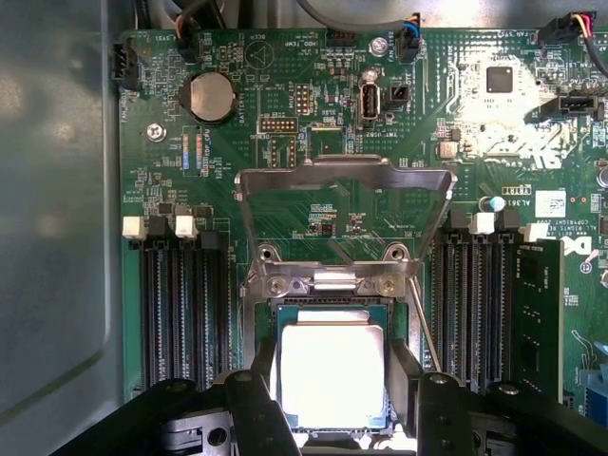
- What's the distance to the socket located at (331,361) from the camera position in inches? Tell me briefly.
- Around 5.8 inches.
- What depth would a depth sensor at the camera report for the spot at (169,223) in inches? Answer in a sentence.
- The camera is 6.3 inches from the spot at (169,223).
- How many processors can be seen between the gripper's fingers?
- Just one.
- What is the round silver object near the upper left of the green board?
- It is a coin-cell battery.
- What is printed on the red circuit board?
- The circuit board is green, not red; it has white markings.
